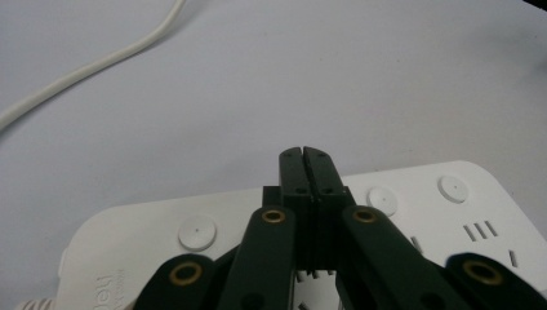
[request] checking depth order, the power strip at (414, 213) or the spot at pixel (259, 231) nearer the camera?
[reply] The spot at pixel (259, 231).
